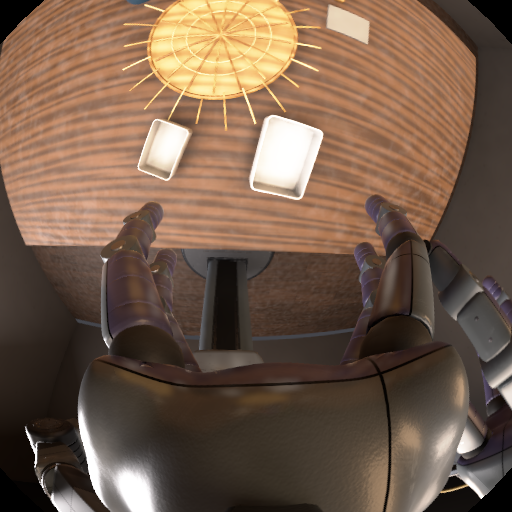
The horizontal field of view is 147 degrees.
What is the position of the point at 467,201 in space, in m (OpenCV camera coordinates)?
(2.125, -0.547, 1.139)

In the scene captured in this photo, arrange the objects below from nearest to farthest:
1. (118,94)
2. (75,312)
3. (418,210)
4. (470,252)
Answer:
(118,94), (418,210), (470,252), (75,312)

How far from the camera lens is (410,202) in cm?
55.3

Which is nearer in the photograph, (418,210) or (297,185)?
(297,185)

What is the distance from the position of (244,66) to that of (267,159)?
24.2 cm

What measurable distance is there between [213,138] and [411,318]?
0.496m

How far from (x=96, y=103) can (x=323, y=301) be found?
227.6cm

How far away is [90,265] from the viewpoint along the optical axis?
1471 millimetres

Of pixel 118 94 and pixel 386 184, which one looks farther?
pixel 386 184

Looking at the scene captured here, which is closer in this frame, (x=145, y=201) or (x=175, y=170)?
(x=175, y=170)

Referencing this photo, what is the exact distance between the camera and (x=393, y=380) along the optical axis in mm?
26

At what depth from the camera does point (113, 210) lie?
0.486 m

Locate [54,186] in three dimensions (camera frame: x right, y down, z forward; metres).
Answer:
(-0.663, -0.229, 0.388)

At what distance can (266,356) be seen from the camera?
7.381 feet

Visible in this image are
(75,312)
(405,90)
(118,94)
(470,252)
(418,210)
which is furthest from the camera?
(75,312)

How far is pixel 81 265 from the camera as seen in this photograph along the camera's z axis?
1458 millimetres

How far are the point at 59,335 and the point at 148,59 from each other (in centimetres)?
313.0

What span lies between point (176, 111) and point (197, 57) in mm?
142

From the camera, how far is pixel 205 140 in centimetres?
41.3

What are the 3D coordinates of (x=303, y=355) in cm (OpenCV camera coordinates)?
(60.7, 127.1, 229.0)

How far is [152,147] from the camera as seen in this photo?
399 mm

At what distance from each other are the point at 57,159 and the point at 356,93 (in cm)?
87.5

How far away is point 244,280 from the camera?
3.659ft
